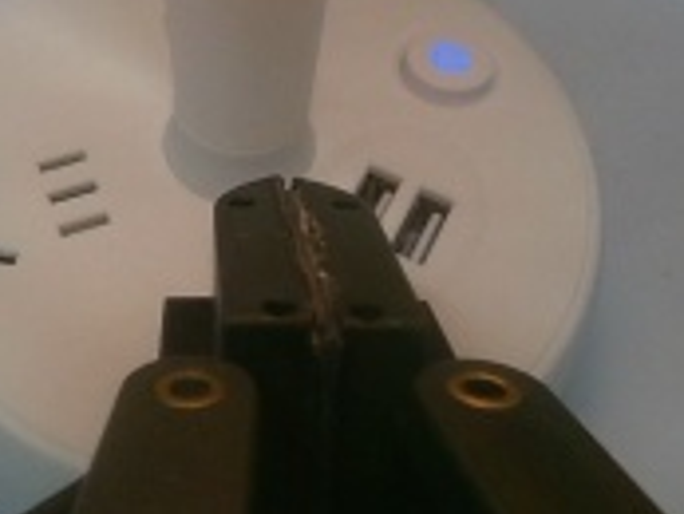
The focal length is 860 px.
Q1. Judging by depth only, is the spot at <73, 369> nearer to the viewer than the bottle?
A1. I can't answer that: there isn't a bottle in the photo.

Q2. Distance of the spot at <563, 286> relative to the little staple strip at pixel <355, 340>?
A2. The camera can't see the little staple strip from here.

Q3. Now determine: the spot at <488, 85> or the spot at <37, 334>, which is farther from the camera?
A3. The spot at <488, 85>

